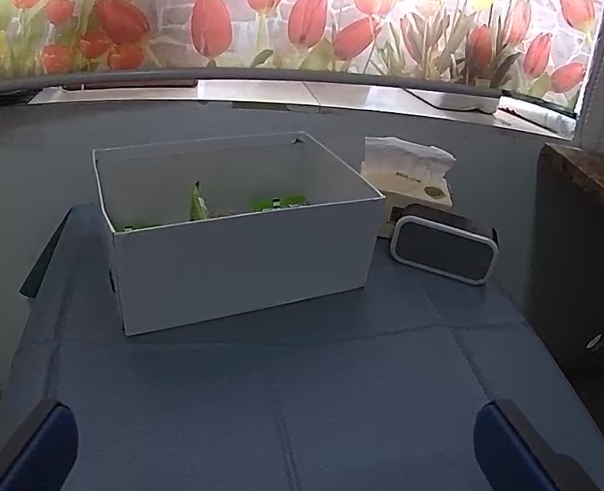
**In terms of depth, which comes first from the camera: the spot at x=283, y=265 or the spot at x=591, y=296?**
The spot at x=283, y=265.

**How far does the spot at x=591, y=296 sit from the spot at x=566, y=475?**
1325 mm.

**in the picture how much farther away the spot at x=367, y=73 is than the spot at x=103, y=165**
199 mm.

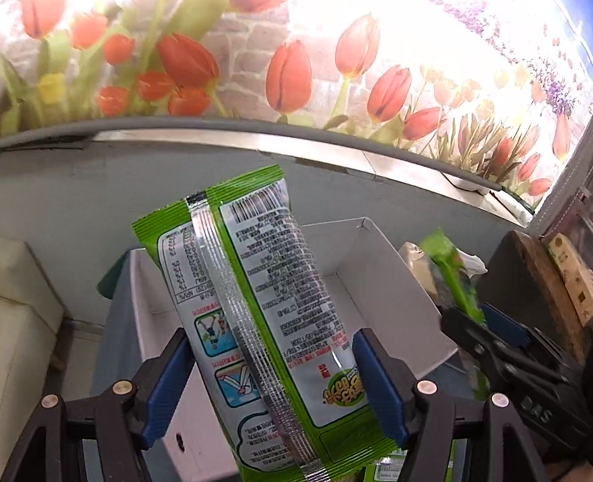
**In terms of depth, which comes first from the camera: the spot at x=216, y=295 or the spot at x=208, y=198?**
The spot at x=216, y=295.

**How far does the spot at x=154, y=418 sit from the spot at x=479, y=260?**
440 mm.

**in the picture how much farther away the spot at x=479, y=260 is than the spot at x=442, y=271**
198 mm.

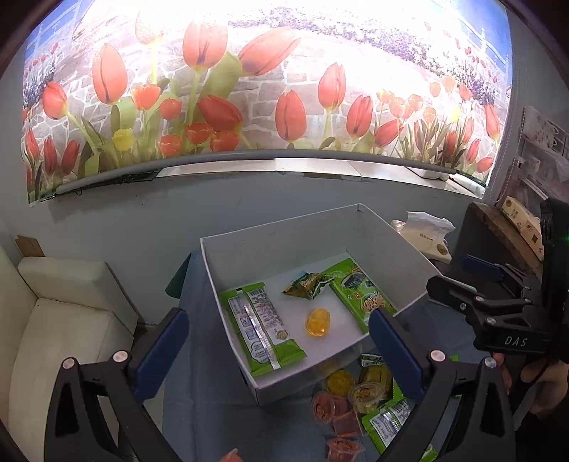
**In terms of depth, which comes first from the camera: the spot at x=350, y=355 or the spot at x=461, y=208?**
The spot at x=350, y=355.

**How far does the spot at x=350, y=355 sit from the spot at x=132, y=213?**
562 mm.

